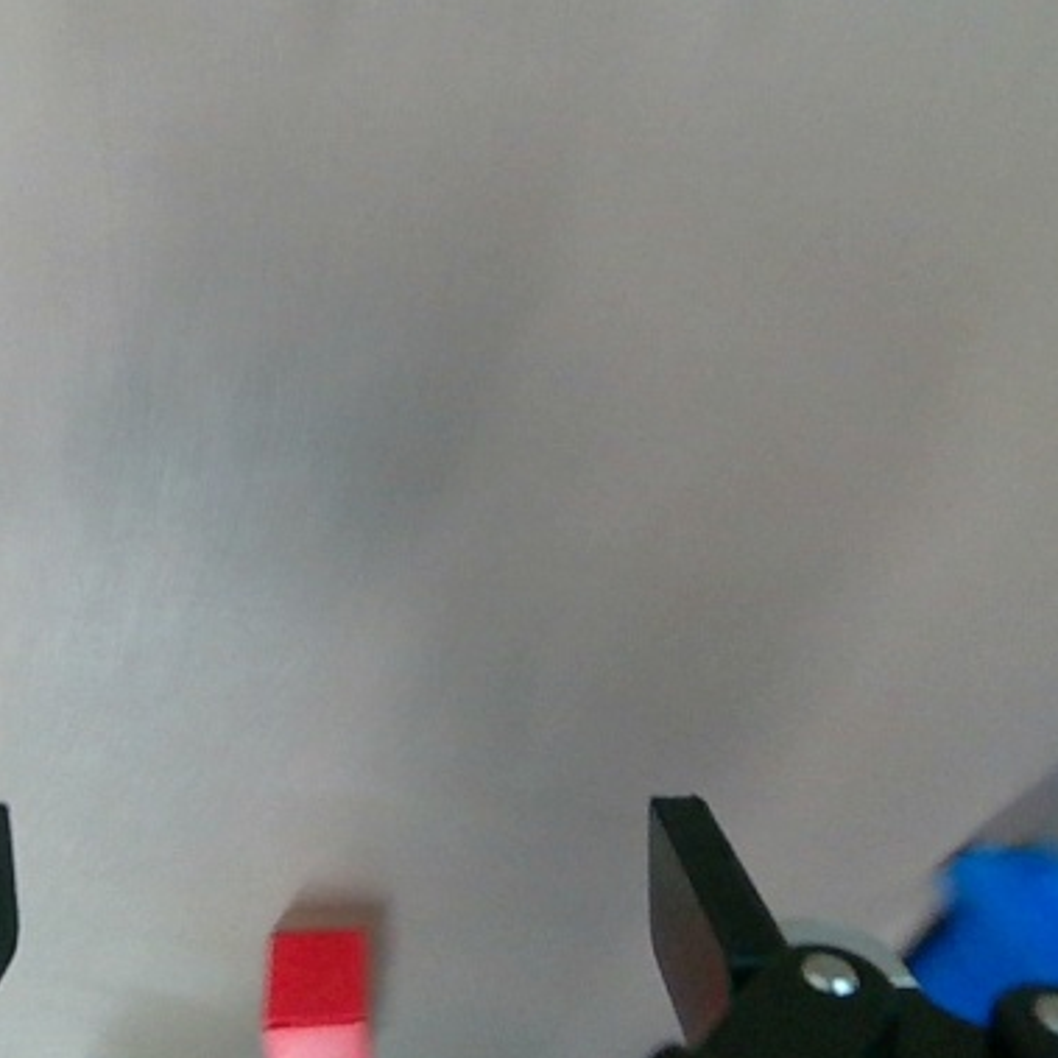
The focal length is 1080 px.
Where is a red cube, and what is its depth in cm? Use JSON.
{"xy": [319, 970], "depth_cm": 38.2}
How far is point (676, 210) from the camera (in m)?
0.264
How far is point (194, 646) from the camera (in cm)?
32.7
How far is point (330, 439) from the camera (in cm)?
29.3
